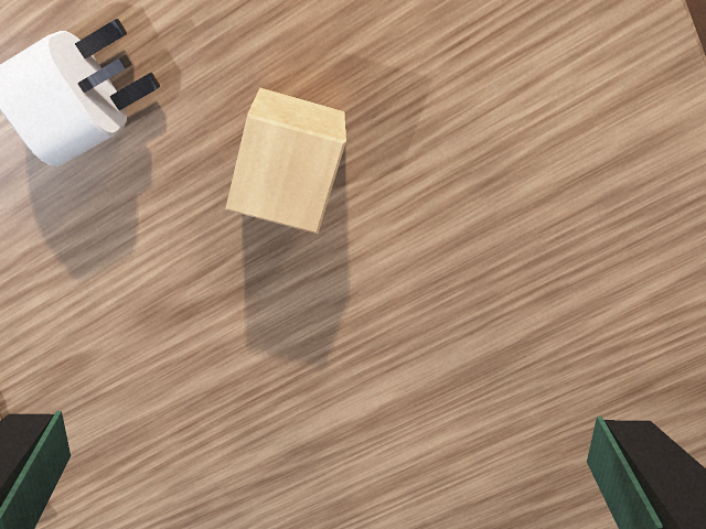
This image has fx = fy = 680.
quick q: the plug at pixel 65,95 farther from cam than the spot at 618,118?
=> No
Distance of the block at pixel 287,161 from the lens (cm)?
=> Approximately 23.5 cm
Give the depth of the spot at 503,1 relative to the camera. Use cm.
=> Approximately 25.7 cm
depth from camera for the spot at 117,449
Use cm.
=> Approximately 34.6 cm
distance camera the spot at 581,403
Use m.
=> Approximately 0.340 m
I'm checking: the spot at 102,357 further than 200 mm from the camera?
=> Yes
